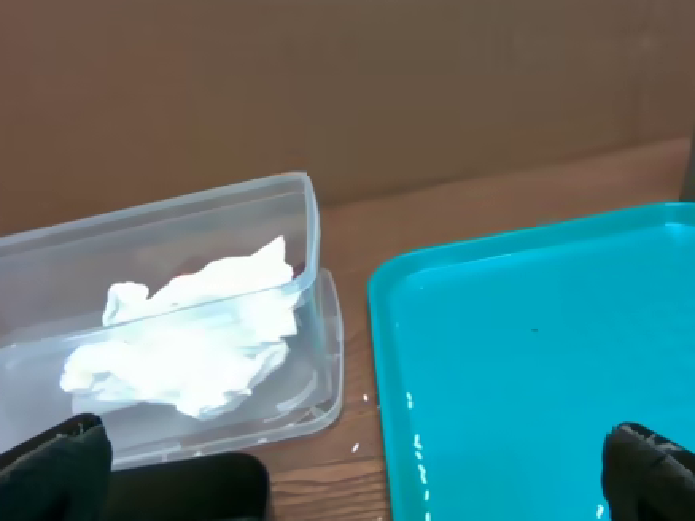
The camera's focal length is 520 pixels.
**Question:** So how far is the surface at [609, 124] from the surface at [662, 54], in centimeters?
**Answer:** Somewhere around 8.6 centimeters.

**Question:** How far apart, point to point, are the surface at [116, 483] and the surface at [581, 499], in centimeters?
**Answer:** I get 23.3 centimeters.

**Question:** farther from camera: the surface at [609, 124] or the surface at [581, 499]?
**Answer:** The surface at [609, 124] is the farther one.

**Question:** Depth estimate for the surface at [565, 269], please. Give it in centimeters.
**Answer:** 40.7 centimeters, roughly.

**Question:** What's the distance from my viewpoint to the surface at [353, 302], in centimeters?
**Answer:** 43.4 centimeters or so.

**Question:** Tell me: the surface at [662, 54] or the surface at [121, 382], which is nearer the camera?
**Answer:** That would be the surface at [121, 382].

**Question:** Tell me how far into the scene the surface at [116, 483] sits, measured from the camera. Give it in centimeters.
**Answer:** Around 26.8 centimeters.

